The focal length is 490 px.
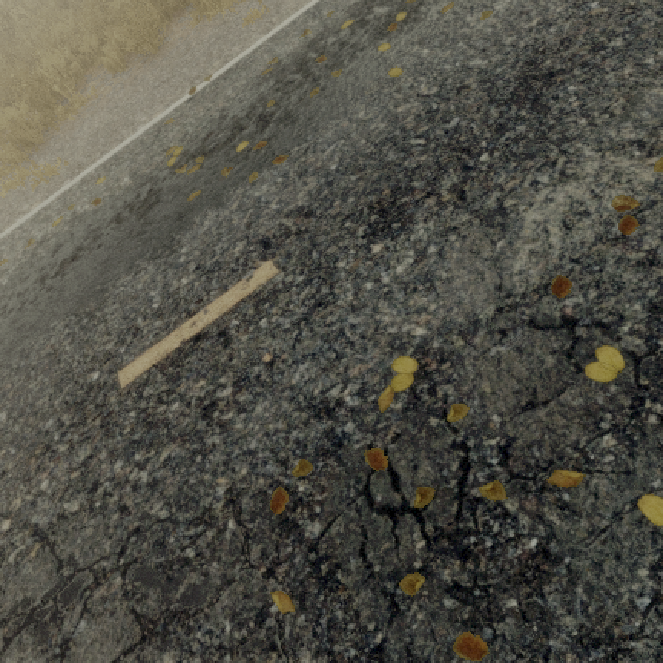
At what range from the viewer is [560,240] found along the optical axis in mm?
2958

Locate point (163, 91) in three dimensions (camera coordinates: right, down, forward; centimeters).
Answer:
(-231, -332, 696)

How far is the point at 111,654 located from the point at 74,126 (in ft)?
24.0

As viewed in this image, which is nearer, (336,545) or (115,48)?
(336,545)

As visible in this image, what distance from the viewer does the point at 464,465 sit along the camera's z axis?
256 cm

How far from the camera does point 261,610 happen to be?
8.57 ft

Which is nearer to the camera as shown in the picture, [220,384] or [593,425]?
[593,425]

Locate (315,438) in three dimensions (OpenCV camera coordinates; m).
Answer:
(-0.09, 0.65, 2.97)

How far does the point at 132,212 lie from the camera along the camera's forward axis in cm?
517

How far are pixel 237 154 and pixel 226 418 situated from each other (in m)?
2.84

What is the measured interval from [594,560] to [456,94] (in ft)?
11.5

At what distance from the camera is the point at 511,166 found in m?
3.39

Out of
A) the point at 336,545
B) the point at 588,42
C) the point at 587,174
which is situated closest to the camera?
the point at 336,545

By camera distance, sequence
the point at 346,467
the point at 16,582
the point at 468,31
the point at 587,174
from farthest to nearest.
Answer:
the point at 468,31, the point at 16,582, the point at 587,174, the point at 346,467

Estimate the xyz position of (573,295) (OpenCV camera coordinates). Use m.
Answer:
(1.39, -0.21, 2.76)

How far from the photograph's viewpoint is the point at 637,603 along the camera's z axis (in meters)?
2.02

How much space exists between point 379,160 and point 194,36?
5.26 m

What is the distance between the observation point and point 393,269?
3.36m

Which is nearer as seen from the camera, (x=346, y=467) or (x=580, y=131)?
(x=346, y=467)

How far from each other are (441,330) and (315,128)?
2594mm

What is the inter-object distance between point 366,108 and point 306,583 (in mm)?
3830

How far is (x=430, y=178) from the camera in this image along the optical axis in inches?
143

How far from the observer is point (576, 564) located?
7.10 feet
